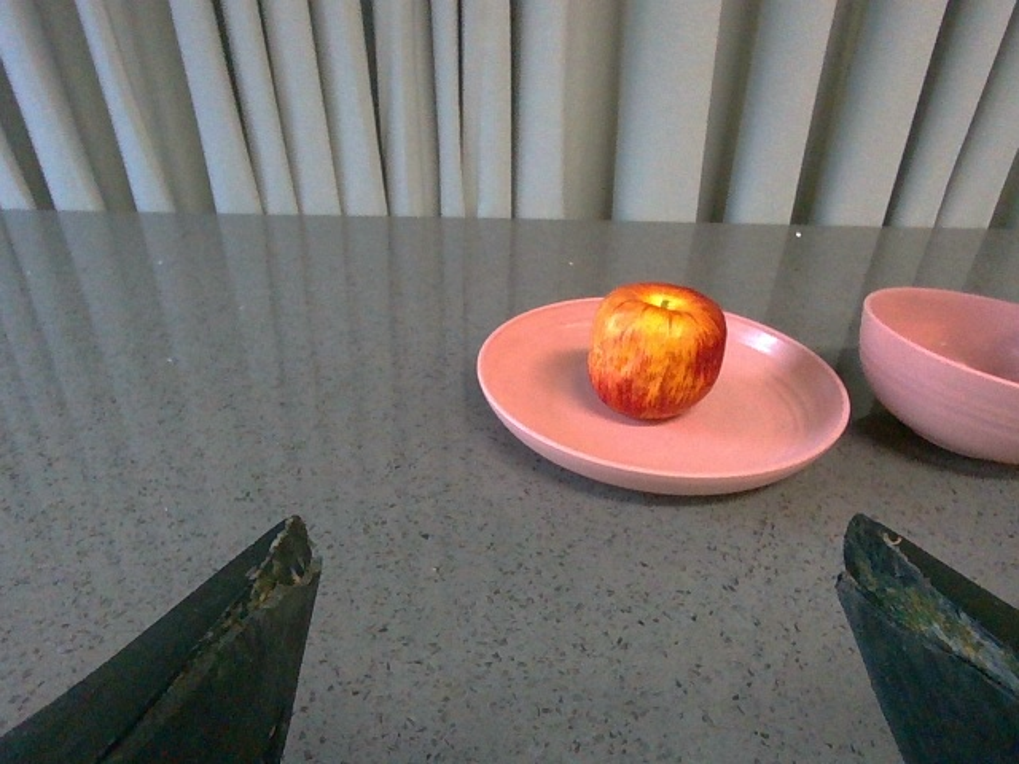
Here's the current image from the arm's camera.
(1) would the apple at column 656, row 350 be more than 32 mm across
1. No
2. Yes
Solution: 2. Yes
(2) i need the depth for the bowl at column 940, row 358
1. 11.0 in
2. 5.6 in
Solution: 1. 11.0 in
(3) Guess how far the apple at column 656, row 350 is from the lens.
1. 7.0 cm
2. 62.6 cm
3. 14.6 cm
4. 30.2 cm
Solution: 4. 30.2 cm
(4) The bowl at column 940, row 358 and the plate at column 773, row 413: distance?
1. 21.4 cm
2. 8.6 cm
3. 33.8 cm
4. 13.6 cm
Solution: 2. 8.6 cm
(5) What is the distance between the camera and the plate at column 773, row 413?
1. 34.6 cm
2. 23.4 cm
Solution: 1. 34.6 cm
